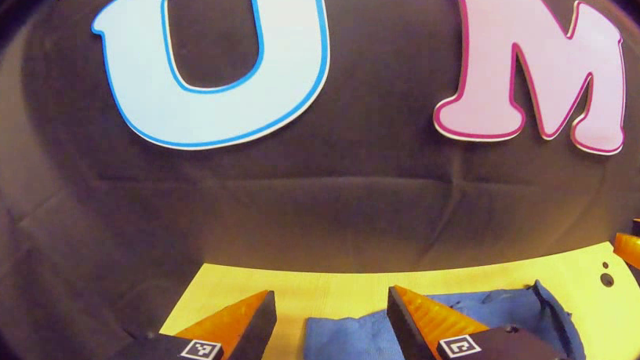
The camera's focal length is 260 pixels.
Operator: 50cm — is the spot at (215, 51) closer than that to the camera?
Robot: yes
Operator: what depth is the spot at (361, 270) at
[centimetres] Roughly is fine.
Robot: 41cm
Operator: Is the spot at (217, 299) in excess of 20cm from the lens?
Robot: yes
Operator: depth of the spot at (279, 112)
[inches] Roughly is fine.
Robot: 10in
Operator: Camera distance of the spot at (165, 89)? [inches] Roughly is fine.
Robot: 10in
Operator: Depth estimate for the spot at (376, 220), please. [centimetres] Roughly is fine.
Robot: 33cm
